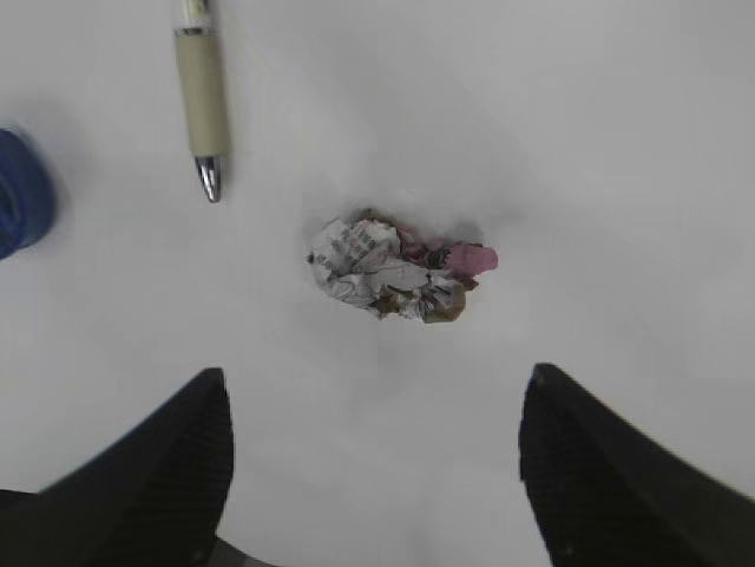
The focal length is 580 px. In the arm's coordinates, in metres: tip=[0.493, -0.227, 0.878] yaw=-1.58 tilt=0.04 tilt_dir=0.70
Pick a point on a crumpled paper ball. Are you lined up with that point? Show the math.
Crumpled paper ball: pixel (396, 268)
Spot straight below the gripper: (375, 244)
Error right in the image ~ 0.007 m
Error up in the image ~ -0.007 m
Image right, in the arm's axes = (cos(yaw), sin(yaw)) = (cos(-1.58), sin(-1.58)) = (-0.009, -1.000)
Image up, in the arm's axes = (-sin(yaw), cos(yaw)) = (1.000, -0.009)
Move = error right * image right + error up * image up = 0.007 * (-0.009, -1.000) + (-0.007) * (1.000, -0.009) = (-0.007, -0.007) m
Goal = tip + move = (0.493, -0.227) + (-0.007, -0.007) = (0.486, -0.234) m
Distance to move = sqrt((-0.007)**2 + (-0.007)**2) = 0.010 m
Lined up (within 0.02 m)? 0.010 < 0.02, so yes
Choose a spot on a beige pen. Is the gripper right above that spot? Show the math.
Beige pen: pixel (198, 102)
Spot straight below the gripper: (375, 244)
Error right in the image ~ -0.056 m
Error up in the image ~ 0.044 m
Image right, in the arm's axes = (cos(yaw), sin(yaw)) = (cos(-1.58), sin(-1.58)) = (-0.009, -1.000)
Image up, in the arm's axes = (-sin(yaw), cos(yaw)) = (1.000, -0.009)
Move = error right * image right + error up * image up = -0.056 * (-0.009, -1.000) + 0.044 * (1.000, -0.009) = (0.045, 0.056) m
Goal = tip + move = (0.493, -0.227) + (0.045, 0.056) = (0.538, -0.171) m
Distance to move = sqrt(0.045**2 + 0.056**2) = 0.072 m
Lined up (within 0.02 m)? 0.072 >= 0.02, so no
